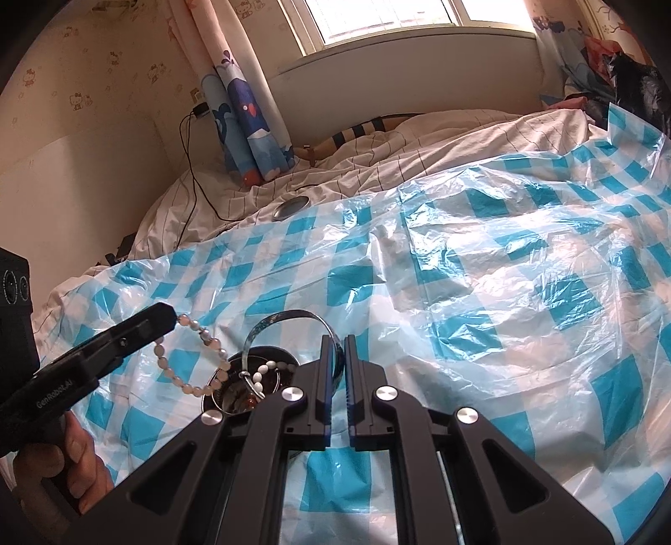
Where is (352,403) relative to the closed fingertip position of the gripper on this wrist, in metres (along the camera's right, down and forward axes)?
(0.004, 0.003, -0.052)

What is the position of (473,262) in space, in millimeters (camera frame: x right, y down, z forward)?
(154, -21, 261)

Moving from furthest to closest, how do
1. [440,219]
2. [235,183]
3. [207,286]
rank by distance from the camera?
[235,183] > [207,286] > [440,219]

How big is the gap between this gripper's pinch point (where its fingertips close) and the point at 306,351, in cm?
14.2

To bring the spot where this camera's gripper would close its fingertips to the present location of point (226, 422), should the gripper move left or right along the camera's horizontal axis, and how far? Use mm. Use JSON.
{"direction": "left", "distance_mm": 34}

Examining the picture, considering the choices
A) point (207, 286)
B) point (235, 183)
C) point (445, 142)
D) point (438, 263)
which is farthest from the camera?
point (235, 183)

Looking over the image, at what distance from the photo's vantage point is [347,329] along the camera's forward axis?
0.259 m

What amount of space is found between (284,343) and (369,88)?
92.4 centimetres

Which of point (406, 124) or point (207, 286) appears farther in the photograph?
point (406, 124)

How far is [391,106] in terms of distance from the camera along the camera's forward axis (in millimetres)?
778

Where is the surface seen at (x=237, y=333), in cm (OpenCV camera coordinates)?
(-12.5, 6.5, 30.3)

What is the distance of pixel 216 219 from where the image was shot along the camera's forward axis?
725 mm

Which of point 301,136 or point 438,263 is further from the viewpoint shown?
point 301,136

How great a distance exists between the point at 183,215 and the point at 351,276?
2.055 feet

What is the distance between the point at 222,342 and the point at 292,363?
135 millimetres

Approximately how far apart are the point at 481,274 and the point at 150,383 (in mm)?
416

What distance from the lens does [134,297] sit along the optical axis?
0.445 metres

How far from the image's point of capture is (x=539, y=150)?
1.258 ft

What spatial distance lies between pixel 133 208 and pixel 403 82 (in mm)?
1139

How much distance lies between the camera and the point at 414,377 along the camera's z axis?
172 mm

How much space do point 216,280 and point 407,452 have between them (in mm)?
480

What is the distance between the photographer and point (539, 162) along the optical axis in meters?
0.339

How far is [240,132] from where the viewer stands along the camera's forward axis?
2.257ft

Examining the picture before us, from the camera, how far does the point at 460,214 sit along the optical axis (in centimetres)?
33.5

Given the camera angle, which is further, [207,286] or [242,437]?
[207,286]

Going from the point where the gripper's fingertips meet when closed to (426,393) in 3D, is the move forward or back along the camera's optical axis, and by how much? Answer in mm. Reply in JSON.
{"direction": "forward", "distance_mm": 32}

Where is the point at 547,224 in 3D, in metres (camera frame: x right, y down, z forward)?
(0.280, -0.076, 0.252)
